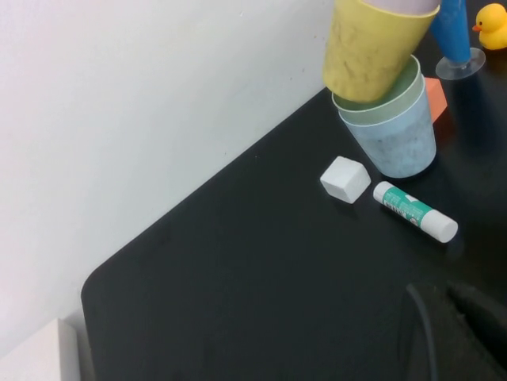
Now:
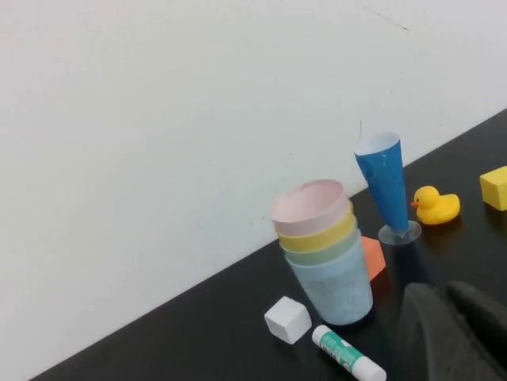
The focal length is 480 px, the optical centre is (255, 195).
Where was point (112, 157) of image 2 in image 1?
[128, 30]
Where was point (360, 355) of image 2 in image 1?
[429, 209]
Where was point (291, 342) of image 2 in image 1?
[351, 201]
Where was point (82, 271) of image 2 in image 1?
[127, 156]
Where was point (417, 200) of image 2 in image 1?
[479, 23]
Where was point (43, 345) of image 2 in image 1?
[108, 230]
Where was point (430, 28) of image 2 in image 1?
out of view
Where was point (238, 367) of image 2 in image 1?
[301, 231]
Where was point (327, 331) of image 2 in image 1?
[389, 187]
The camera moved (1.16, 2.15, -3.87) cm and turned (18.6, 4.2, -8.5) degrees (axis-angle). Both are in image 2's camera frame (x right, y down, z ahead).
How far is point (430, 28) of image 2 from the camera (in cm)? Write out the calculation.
In image 1: out of view, so can't triangulate
Depth ≈ 73.3 cm
